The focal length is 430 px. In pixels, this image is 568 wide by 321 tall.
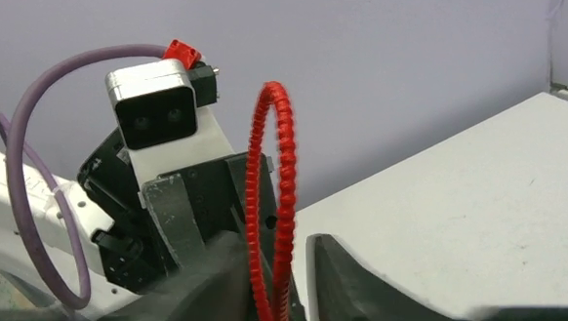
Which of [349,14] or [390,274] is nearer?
[390,274]

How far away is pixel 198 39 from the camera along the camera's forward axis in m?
0.659

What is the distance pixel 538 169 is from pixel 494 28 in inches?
10.92

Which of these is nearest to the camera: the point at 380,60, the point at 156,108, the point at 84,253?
the point at 156,108

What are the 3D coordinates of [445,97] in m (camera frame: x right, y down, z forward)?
(0.304, -0.119, 0.806)

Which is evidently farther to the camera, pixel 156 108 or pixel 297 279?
pixel 297 279

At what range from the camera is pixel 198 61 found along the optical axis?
0.242 m

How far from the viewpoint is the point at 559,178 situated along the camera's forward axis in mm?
616

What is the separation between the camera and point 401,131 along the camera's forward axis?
0.815 metres

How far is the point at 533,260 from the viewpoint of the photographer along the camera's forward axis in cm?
51.9

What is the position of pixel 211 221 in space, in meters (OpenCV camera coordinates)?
(-0.040, 0.034, 0.235)

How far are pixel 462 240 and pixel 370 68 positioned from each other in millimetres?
329

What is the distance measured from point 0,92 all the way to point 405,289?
63.9cm

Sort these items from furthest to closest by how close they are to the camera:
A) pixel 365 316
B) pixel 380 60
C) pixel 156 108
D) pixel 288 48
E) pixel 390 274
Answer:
1. pixel 380 60
2. pixel 288 48
3. pixel 390 274
4. pixel 156 108
5. pixel 365 316

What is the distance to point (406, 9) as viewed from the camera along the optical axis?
0.716 meters

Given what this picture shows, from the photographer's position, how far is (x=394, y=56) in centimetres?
74.7

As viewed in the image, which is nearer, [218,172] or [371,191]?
[218,172]

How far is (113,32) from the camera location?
625mm

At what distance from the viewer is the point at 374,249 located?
63.3 cm

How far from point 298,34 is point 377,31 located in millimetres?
136

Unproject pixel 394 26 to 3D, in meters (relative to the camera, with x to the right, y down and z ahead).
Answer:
(0.186, -0.223, 0.724)

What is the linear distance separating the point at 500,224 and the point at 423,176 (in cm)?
17.3

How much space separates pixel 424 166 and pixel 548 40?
1.136ft
